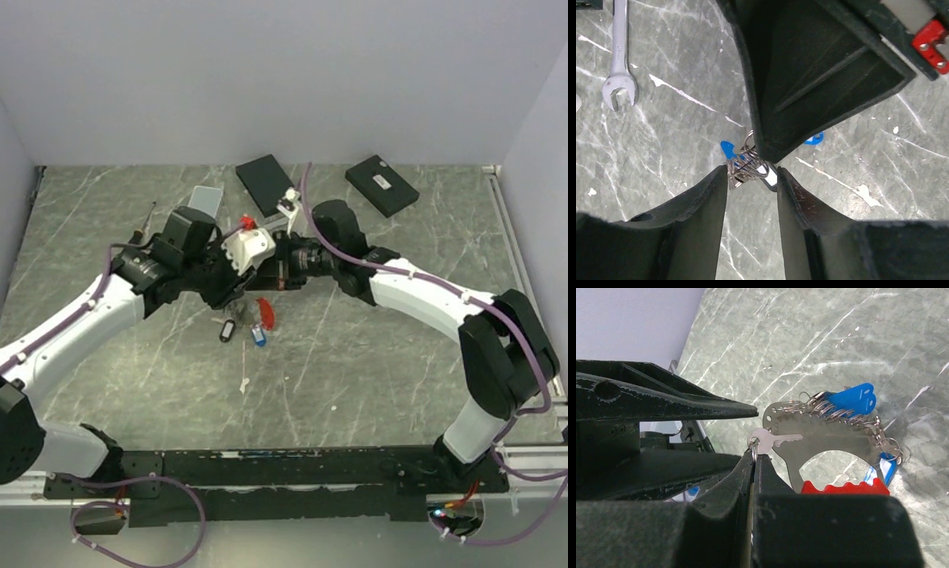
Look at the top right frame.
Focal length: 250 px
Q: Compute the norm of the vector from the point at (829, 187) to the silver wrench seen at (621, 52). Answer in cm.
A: Approximately 31 cm.
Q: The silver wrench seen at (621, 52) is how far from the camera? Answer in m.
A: Approximately 0.32 m.
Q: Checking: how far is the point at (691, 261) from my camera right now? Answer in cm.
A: Approximately 7 cm.
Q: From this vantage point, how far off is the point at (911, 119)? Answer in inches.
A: Approximately 11 in.
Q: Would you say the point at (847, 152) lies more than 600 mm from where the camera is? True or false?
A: False.
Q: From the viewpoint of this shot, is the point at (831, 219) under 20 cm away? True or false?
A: True.
